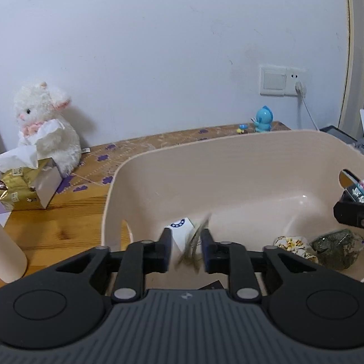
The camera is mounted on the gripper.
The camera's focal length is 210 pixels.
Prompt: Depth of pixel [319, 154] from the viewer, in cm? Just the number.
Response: 26.2

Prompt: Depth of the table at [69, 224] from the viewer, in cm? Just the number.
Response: 31.1

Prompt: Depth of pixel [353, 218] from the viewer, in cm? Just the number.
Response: 11.3

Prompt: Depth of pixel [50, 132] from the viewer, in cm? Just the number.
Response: 36.8

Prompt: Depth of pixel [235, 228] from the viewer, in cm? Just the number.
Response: 27.6

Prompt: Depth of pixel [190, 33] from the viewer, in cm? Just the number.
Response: 41.1

